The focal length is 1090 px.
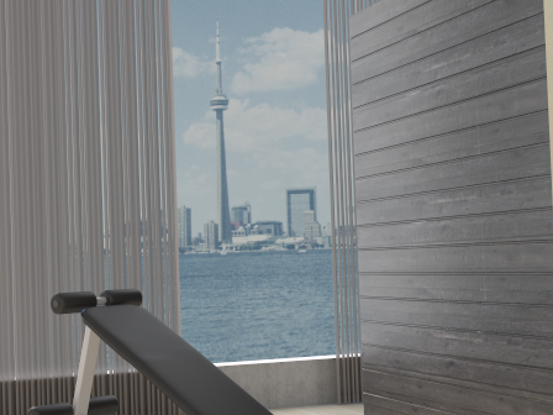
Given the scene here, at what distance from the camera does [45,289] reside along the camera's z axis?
225 inches

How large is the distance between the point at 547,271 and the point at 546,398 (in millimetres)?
499

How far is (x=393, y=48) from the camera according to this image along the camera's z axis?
17.9 ft

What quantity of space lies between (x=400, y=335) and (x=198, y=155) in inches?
1215

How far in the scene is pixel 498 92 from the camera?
4.58 m

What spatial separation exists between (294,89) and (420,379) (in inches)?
1209

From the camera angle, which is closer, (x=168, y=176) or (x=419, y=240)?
(x=419, y=240)

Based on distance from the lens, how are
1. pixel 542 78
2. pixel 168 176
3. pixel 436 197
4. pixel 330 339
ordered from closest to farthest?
pixel 542 78 < pixel 436 197 < pixel 168 176 < pixel 330 339

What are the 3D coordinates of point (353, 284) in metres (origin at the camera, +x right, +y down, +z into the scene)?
(0.45, 0.45, 6.36)

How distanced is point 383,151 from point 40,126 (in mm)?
1805

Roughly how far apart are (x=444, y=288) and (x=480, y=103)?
2.88 ft

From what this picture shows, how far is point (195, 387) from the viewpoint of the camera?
13.1 feet

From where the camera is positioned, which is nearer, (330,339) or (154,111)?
(154,111)

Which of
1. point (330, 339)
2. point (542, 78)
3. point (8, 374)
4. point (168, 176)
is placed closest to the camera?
point (542, 78)

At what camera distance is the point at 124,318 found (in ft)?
14.1

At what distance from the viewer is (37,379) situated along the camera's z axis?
18.6ft

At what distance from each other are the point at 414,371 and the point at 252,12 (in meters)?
31.5

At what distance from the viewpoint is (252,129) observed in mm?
35775

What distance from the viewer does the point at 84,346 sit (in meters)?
4.40

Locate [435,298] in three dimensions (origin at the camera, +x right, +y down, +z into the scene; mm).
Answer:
(736, 422, 5094)

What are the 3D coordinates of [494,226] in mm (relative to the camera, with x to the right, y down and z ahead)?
(915, 81, 4612)

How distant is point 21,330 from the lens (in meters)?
5.67
